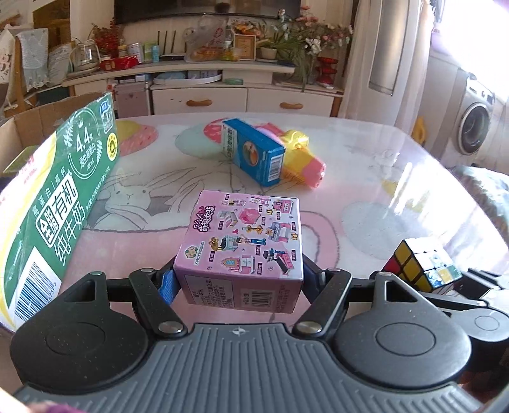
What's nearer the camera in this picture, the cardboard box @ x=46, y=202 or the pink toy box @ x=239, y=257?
pink toy box
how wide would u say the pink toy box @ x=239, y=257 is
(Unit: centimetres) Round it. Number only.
6
